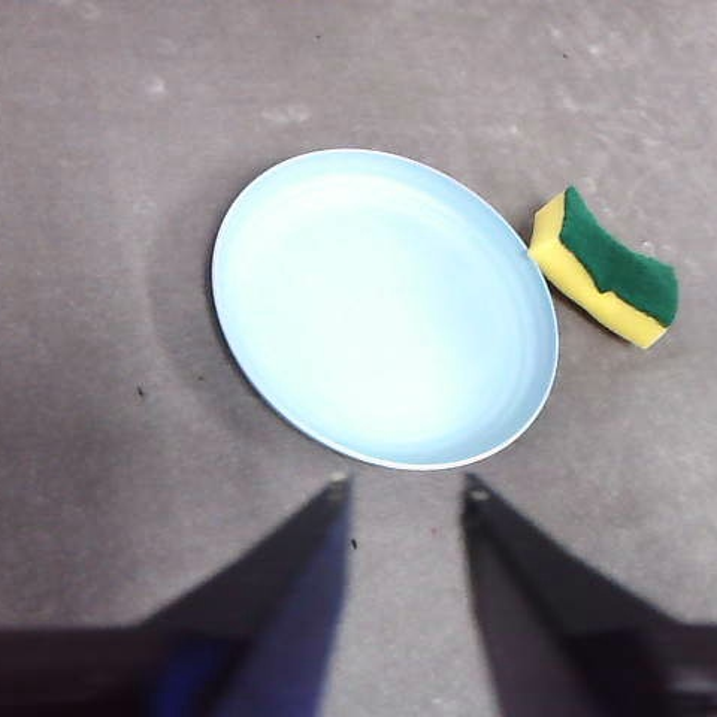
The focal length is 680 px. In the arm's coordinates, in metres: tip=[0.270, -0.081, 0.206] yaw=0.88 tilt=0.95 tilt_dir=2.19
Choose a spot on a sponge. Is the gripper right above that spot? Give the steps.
Sponge: pixel (620, 284)
Going straight down, the gripper lands at: (253, 649)
Offset right in the picture ≈ 0.203 m
Offset up in the picture ≈ 0.224 m
Picture right, in the arm's axes = (cos(yaw), sin(yaw)) = (cos(0.88), sin(0.88)) = (0.637, 0.771)
Picture up, in the arm's axes = (-sin(yaw), cos(yaw)) = (-0.771, 0.637)
Move = offset right × picture right + offset up × picture up = 0.203 × (0.637, 0.771) + 0.224 × (-0.771, 0.637) = (-0.043, 0.299) m
New position = tip + move = (0.270, -0.081) + (-0.043, 0.299) = (0.227, 0.218) m
Length of the move = √((-0.043)² + 0.299²) = 0.302 m
Lined up (within 0.02 m)? 0.302 ≥ 0.02, so no
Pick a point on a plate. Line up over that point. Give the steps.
Plate: pixel (384, 305)
Going straight down, the gripper lands at: (253, 649)
Offset right in the picture ≈ 0.052 m
Offset up in the picture ≈ 0.187 m
Picture right, in the arm's axes = (cos(yaw), sin(yaw)) = (cos(0.88), sin(0.88)) = (0.637, 0.771)
Picture up, in the arm's axes = (-sin(yaw), cos(yaw)) = (-0.771, 0.637)
Move = offset right × picture right + offset up × picture up = 0.052 × (0.637, 0.771) + 0.187 × (-0.771, 0.637) = (-0.111, 0.159) m
New position = tip + move = (0.270, -0.081) + (-0.111, 0.159) = (0.159, 0.078) m
Length of the move = √((-0.111)² + 0.159²) = 0.194 m
Already lined up (within 0.02 m)? 0.194 ≥ 0.02, so no
